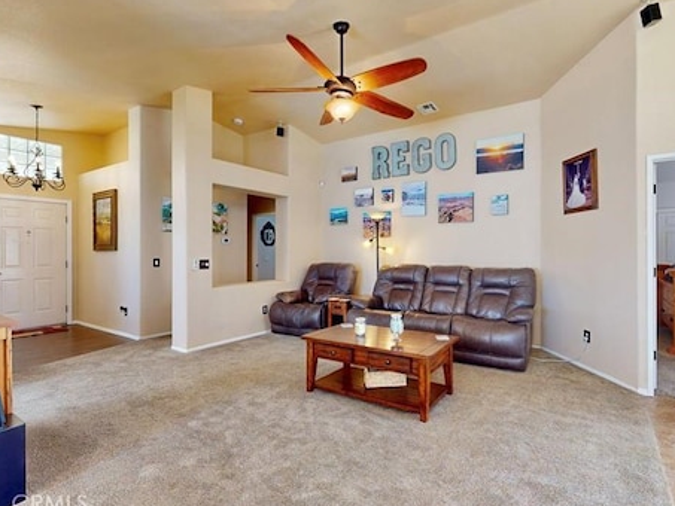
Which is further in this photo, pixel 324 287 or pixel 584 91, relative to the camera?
pixel 324 287

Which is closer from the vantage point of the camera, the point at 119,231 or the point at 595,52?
the point at 595,52

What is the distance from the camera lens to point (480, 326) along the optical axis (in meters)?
3.74

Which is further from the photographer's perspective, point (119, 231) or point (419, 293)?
point (119, 231)

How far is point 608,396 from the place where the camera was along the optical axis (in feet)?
9.28

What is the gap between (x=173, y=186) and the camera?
490cm

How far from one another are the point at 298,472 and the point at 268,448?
0.34 metres

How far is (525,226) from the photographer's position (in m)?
4.46

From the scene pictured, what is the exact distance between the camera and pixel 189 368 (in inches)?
162

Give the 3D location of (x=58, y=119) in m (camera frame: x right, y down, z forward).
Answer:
(-4.06, -1.99, 6.16)

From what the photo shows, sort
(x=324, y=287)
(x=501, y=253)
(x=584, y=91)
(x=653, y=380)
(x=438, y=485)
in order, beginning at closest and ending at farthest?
(x=438, y=485), (x=653, y=380), (x=584, y=91), (x=501, y=253), (x=324, y=287)

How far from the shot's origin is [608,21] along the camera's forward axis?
2.91 m

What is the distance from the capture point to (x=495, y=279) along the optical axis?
4.26 meters

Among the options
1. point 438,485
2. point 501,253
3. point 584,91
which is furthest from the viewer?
point 501,253

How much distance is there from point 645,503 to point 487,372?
6.27 feet

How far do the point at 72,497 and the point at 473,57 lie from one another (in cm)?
458

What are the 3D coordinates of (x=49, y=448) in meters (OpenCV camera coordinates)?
(-1.74, 1.21, 2.58)

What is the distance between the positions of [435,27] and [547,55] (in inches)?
47.9

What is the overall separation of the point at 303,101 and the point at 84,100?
2794 mm

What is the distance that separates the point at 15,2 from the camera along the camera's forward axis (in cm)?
316

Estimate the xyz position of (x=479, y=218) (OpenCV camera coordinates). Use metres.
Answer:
(1.97, -0.48, 4.84)

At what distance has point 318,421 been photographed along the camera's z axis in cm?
272

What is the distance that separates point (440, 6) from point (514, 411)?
3378 mm
